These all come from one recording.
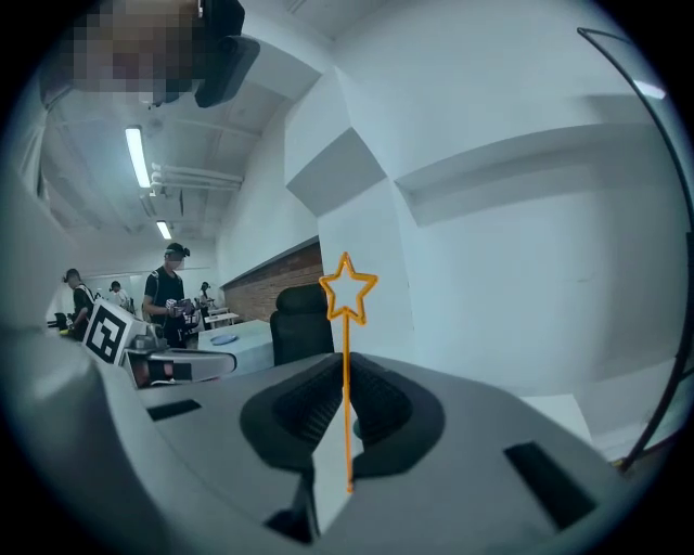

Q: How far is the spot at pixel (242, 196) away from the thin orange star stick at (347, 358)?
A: 2.680 meters
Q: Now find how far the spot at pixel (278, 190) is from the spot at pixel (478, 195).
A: 1.322 meters
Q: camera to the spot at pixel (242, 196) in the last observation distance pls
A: 1.983 meters
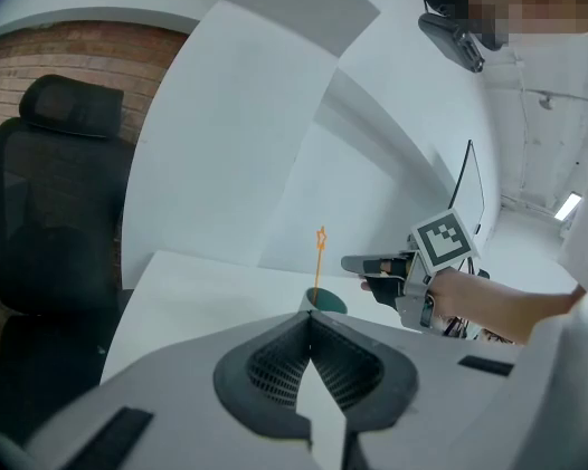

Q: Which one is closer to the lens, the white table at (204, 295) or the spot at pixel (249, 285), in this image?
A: the white table at (204, 295)
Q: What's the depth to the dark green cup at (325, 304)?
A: 0.303 meters
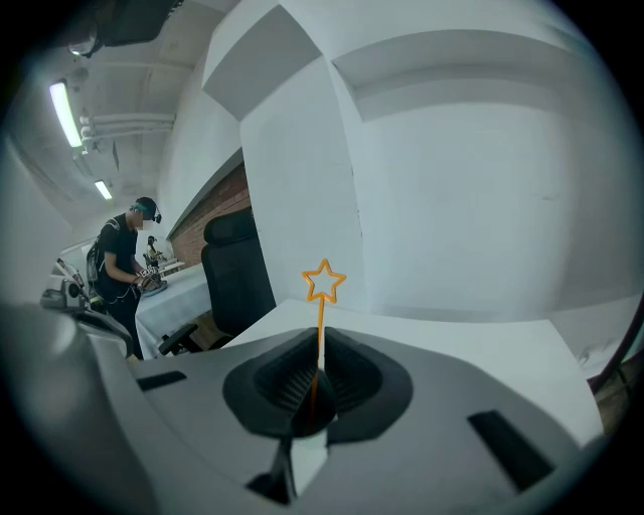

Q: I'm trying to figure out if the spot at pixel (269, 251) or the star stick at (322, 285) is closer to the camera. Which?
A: the star stick at (322, 285)
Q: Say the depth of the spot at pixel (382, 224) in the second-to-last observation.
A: 0.968 meters
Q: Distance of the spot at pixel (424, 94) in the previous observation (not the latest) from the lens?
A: 0.549 meters
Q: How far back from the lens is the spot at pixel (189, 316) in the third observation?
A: 0.794 meters
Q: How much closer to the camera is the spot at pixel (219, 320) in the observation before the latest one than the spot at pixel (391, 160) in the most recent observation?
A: 0.106 meters
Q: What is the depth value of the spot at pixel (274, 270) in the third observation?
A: 0.563 meters
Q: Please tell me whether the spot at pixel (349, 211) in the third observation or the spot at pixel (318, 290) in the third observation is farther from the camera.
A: the spot at pixel (318, 290) in the third observation
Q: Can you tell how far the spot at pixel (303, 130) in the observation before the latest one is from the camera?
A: 0.432 meters
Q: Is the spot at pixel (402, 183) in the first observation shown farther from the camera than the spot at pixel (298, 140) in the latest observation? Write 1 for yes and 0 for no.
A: 1
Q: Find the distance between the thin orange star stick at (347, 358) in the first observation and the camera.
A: 0.103 meters
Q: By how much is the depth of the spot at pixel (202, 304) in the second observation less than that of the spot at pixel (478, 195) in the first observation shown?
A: 0.144 meters
